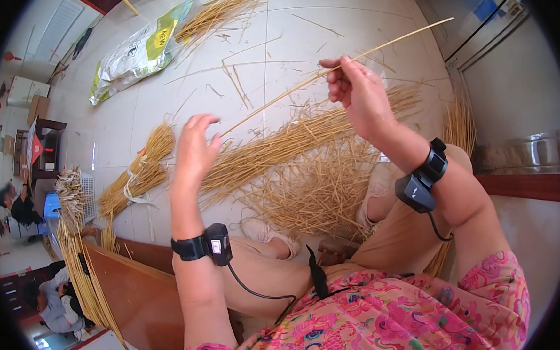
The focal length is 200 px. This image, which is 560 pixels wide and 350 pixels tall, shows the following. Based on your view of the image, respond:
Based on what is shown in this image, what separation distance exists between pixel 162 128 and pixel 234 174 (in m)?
0.42

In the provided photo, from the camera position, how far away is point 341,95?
0.902 ft

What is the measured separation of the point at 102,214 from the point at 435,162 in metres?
1.44

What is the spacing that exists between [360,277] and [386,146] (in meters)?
0.28

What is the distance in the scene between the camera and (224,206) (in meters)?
0.76

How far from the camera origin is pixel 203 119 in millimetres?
316

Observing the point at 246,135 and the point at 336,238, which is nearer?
the point at 336,238

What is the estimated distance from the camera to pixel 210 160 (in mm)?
303

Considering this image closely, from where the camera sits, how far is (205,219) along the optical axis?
0.75m

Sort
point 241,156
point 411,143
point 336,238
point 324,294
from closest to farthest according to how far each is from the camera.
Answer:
1. point 411,143
2. point 324,294
3. point 336,238
4. point 241,156

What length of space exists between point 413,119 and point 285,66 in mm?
581

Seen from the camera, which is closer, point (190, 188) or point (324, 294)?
point (190, 188)

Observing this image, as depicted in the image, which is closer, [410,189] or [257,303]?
[410,189]

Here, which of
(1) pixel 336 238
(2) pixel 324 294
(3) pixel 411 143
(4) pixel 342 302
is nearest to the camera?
(3) pixel 411 143

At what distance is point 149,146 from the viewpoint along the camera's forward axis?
0.77m

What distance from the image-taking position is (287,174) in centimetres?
72.8

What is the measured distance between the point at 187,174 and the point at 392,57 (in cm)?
91.2

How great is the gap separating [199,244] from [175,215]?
6.0cm

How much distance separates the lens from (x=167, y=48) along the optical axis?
722mm

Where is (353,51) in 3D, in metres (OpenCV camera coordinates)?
(0.316, -0.531, 0.684)

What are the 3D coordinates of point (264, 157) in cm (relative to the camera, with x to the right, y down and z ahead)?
(-5.5, -6.4, 70.2)

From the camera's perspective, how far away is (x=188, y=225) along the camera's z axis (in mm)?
276

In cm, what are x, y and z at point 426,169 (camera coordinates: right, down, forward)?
(20.0, -0.8, 21.4)
